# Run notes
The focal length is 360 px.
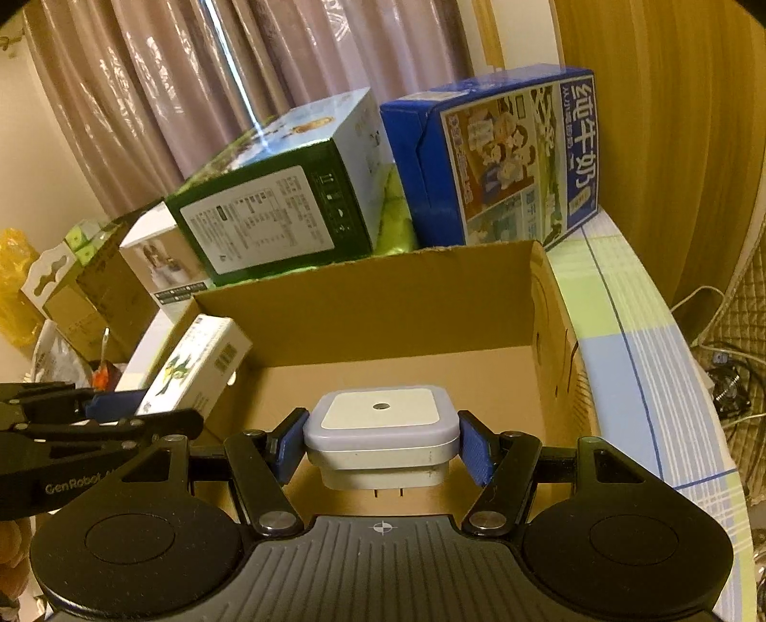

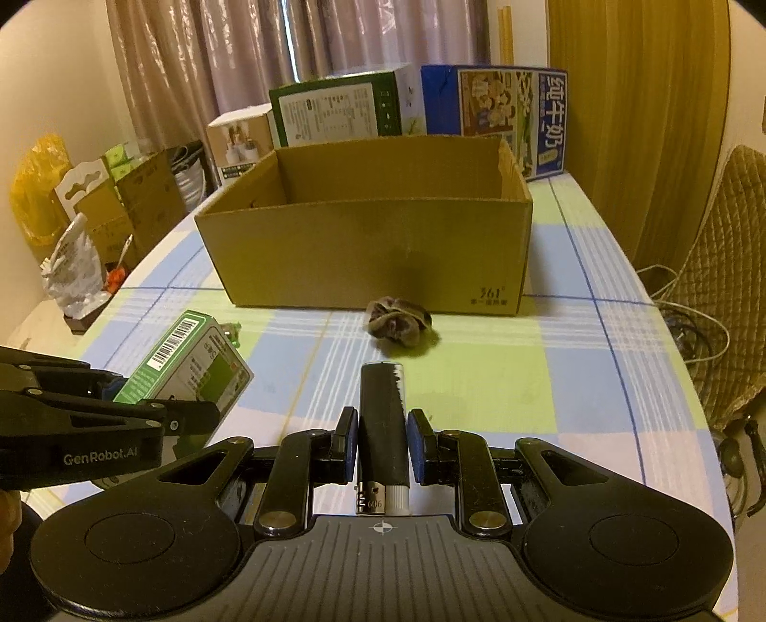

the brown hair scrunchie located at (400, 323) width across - 1.6 inches
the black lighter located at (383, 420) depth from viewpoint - 5.7 inches
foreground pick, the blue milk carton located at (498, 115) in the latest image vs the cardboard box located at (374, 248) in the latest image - the cardboard box
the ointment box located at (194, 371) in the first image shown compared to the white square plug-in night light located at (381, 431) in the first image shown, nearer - the white square plug-in night light
